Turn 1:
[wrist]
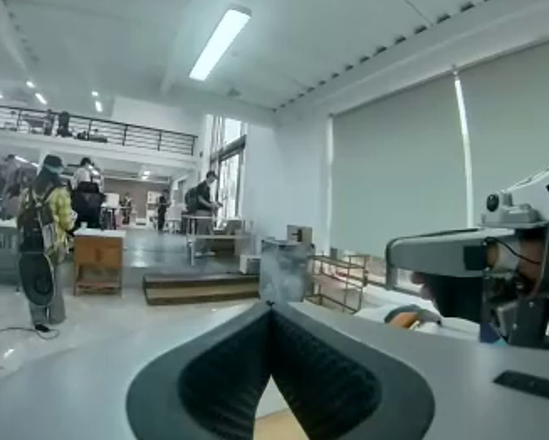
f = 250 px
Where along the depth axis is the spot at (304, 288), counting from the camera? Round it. Its depth is about 3.2 m.
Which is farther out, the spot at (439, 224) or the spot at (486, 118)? the spot at (439, 224)
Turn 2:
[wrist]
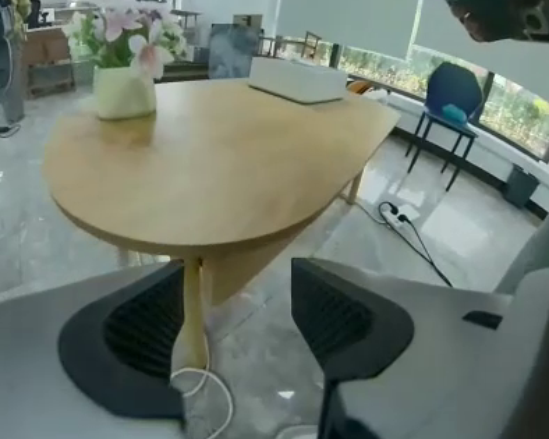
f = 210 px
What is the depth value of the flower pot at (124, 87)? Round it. Roughly 0.2 m.
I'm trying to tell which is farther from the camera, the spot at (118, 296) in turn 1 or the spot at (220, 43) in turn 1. The more distant is the spot at (118, 296) in turn 1.
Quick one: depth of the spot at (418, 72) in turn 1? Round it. I'd estimate 2.1 m.
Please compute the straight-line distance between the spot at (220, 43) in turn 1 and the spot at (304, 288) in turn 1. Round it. It comes to 2.9 m.
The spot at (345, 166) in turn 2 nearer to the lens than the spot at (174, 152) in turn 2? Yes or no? No
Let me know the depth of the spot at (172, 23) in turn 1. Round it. 1.9 m or so.
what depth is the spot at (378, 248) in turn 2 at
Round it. Somewhere near 0.8 m.
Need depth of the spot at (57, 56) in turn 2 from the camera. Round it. Somewhere near 1.0 m.
